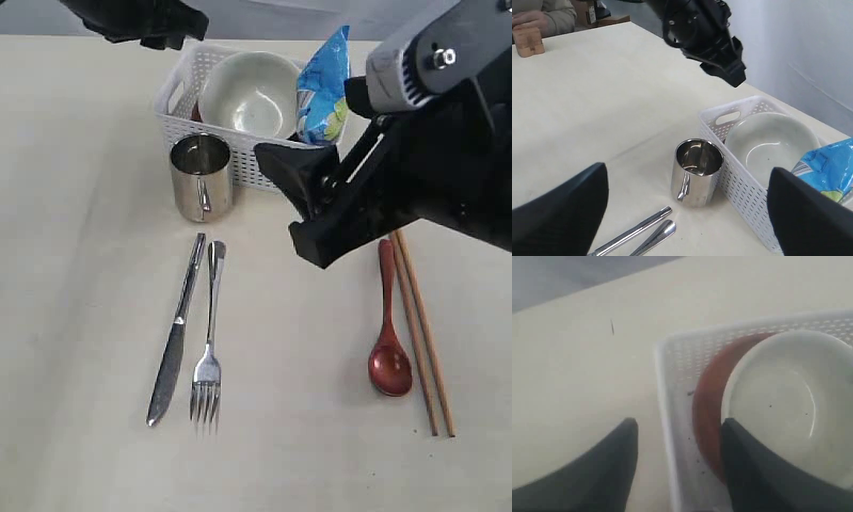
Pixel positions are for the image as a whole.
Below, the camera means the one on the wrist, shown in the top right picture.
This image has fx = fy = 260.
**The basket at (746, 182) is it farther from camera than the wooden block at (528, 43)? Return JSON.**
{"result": false}

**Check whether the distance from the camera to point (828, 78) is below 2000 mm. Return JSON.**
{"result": true}

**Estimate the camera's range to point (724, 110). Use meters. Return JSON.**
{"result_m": 0.44}

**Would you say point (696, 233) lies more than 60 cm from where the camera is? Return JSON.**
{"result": false}

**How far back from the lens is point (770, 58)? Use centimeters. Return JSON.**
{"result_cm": 93}

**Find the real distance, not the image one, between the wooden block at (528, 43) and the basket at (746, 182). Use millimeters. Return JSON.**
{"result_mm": 617}

